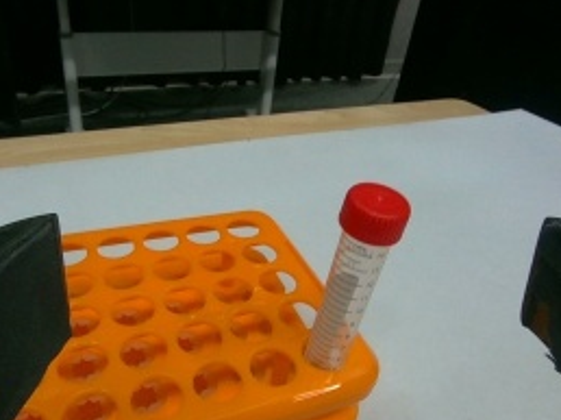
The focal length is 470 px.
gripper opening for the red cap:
0.8 inches
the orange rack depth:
6.7 inches
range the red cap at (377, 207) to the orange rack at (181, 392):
3.7 inches
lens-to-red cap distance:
5.8 inches
